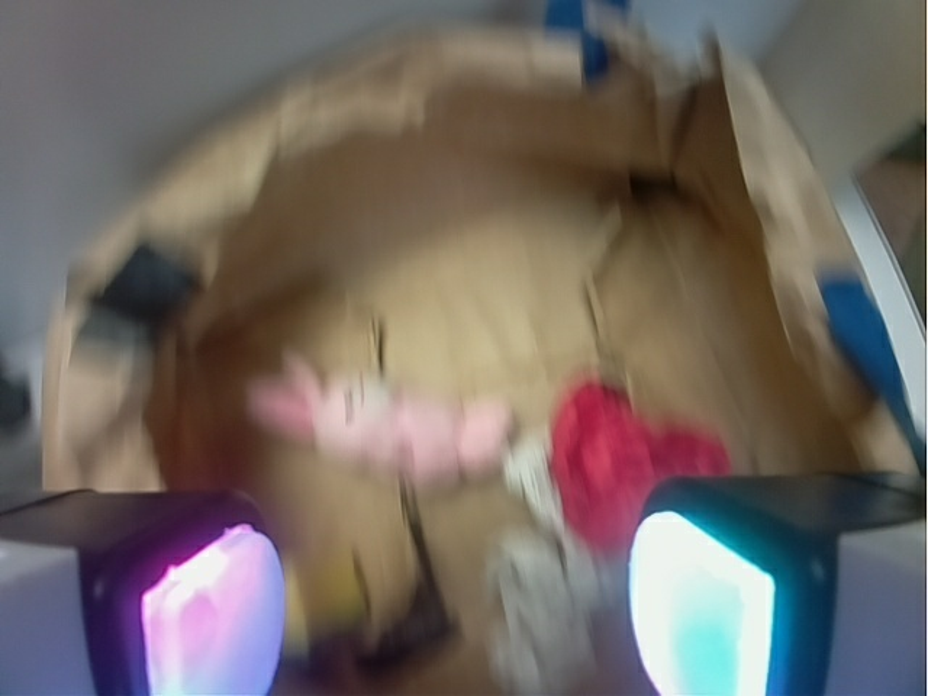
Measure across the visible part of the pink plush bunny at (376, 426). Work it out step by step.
Actual size ≈ 3.2 cm
Edges: (368, 462), (386, 385)
Apparent size = √((386 − 368)² + (462 − 385)²) = 79 px
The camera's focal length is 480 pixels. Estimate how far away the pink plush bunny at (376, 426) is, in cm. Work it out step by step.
Depth = focal length × actual size ÷ apparent size = 480 × 3.2 ÷ 79 = 19.4 cm
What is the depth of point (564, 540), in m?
0.179
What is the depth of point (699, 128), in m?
0.149
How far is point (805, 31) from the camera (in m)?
0.202
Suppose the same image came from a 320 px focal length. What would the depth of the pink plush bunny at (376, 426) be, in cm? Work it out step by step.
Depth = focal length × actual size ÷ apparent size = 320 × 3.2 ÷ 79 = 13.0 cm
